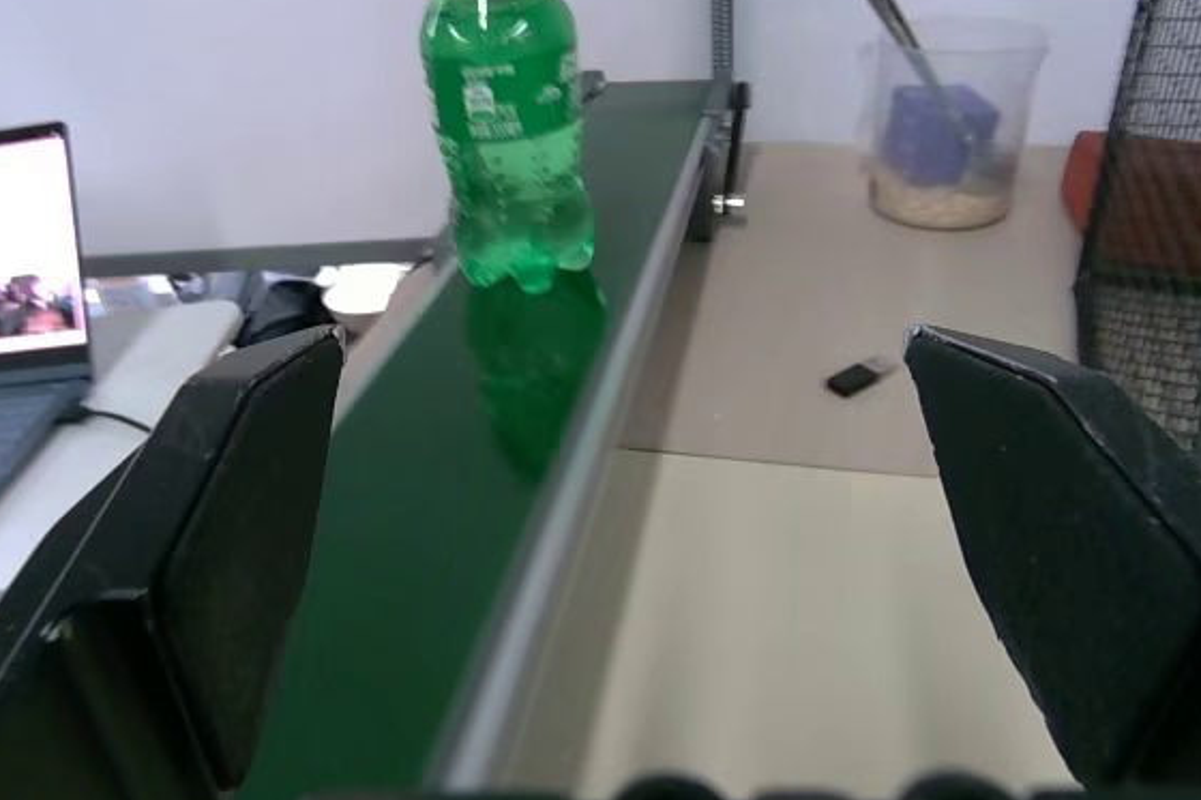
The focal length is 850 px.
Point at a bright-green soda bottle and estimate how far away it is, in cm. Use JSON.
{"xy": [500, 48], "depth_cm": 32.4}
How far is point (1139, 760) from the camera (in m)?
0.065
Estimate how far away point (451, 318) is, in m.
0.352
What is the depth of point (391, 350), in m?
0.337
